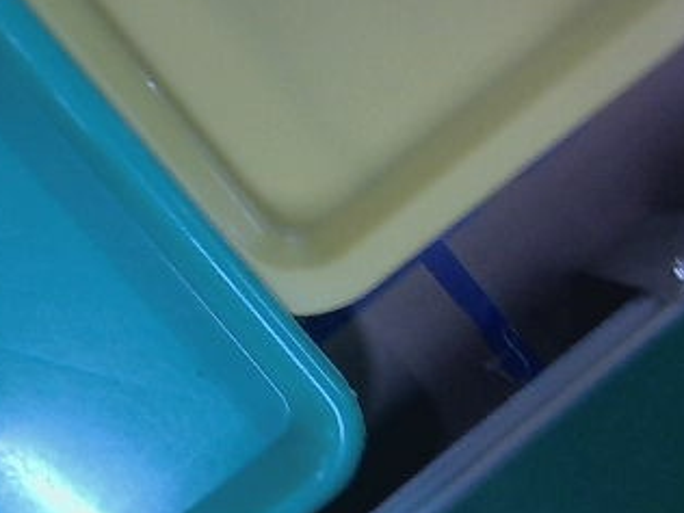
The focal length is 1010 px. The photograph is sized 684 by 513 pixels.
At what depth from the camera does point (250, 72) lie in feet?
1.106

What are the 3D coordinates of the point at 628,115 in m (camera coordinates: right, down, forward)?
(0.096, -0.047, 0.355)

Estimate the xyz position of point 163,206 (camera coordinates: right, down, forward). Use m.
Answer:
(-0.052, -0.015, 0.291)

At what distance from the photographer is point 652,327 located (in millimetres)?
276

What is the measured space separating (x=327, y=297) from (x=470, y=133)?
69 mm

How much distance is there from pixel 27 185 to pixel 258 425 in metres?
0.112

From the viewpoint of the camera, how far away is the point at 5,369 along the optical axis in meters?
0.335

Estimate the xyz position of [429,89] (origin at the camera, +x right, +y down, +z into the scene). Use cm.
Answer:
(2.9, -5.6, 34.2)

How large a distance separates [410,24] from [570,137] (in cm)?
6.7

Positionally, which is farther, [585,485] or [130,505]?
[130,505]

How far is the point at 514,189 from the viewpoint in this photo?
1.162 feet

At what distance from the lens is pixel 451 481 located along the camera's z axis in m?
0.282

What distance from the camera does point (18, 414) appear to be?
1.109ft

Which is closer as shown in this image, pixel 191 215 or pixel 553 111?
pixel 191 215

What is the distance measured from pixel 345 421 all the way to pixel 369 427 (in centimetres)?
5.5

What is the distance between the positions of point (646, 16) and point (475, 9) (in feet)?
0.182

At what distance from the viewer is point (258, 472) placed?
32.6 cm

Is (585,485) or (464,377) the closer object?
(585,485)

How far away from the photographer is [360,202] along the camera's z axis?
336 millimetres

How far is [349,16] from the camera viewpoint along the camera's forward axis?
1.113 ft

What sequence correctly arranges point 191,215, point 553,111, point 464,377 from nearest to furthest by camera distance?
1. point 191,215
2. point 553,111
3. point 464,377

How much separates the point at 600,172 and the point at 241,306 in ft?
0.436

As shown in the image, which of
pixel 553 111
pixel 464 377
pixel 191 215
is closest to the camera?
pixel 191 215
